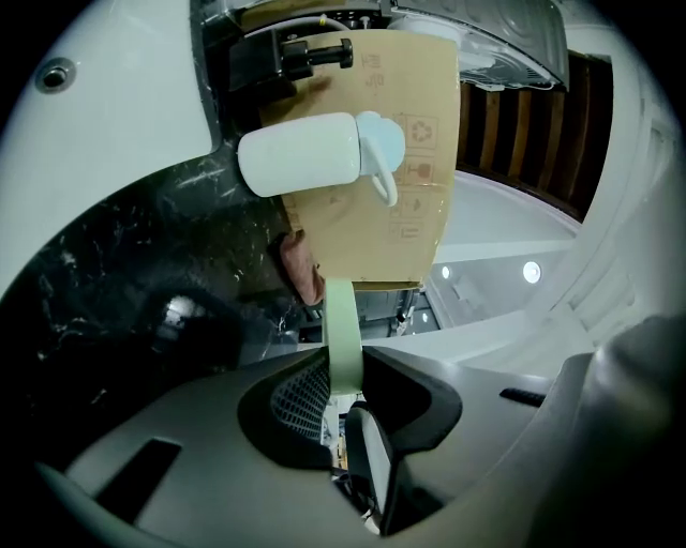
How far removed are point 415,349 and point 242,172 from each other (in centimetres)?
141.6

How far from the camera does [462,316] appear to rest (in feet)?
13.310

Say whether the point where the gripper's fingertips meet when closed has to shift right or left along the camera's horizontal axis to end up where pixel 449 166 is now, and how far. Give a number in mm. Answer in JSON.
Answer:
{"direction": "right", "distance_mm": 172}

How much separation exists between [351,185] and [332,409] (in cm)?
117.3

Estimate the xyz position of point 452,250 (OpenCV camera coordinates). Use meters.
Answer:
(0.478, -0.084, 0.636)

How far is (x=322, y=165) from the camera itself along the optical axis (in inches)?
6.37

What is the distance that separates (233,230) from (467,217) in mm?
1094

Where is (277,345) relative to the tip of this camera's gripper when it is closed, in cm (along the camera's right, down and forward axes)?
(-10.4, 5.5, 10.0)

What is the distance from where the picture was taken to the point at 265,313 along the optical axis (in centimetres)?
19.3

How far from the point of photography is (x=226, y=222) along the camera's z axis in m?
0.136

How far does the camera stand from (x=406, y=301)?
101.3 centimetres

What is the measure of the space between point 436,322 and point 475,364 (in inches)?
107.92

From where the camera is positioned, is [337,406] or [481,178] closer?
[337,406]

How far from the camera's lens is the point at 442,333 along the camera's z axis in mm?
1209

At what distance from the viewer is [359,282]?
18.53 inches

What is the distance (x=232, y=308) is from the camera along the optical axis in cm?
13.4

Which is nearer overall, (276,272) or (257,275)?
(257,275)

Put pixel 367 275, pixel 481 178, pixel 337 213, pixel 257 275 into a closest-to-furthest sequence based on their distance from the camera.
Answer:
pixel 257 275
pixel 337 213
pixel 367 275
pixel 481 178

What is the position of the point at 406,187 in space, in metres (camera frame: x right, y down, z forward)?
(0.109, -0.145, 0.257)

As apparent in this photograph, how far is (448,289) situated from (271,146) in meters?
5.672

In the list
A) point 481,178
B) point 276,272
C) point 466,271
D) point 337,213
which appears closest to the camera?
point 276,272

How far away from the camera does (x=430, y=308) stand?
199.42 inches

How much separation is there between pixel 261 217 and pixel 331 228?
0.157 metres

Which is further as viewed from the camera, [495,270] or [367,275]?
[495,270]

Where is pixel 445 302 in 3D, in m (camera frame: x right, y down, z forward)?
(3.288, 1.065, 4.744)

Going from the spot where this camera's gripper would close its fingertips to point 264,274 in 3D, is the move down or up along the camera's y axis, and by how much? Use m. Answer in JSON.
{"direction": "up", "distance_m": 0.047}

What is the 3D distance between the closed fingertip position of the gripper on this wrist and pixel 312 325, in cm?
125.7
